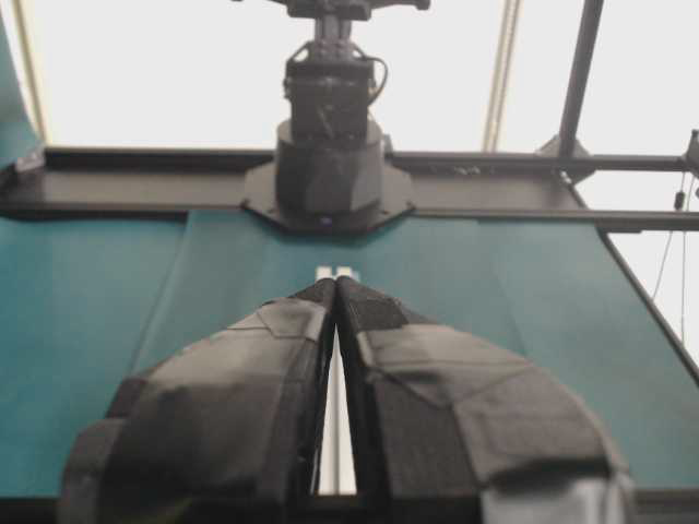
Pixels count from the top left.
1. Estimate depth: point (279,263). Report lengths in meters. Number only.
0.607
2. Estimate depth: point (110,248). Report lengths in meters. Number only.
0.643
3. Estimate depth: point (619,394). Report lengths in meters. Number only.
0.479
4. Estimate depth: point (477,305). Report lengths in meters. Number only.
0.559
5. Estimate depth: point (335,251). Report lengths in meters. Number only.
0.627
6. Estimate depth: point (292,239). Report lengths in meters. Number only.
0.646
